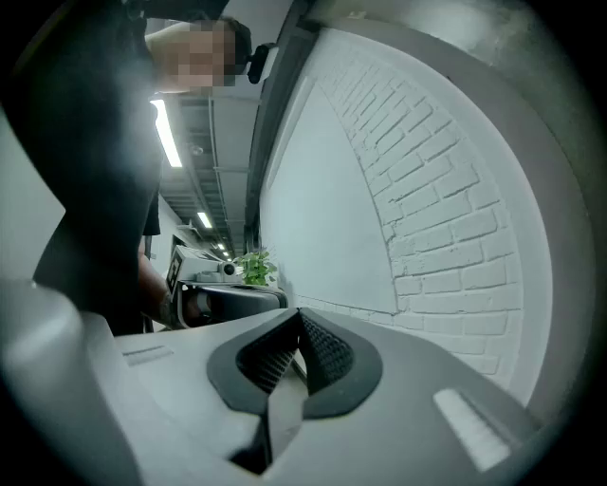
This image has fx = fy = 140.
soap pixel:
No soap visible
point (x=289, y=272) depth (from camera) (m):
1.37
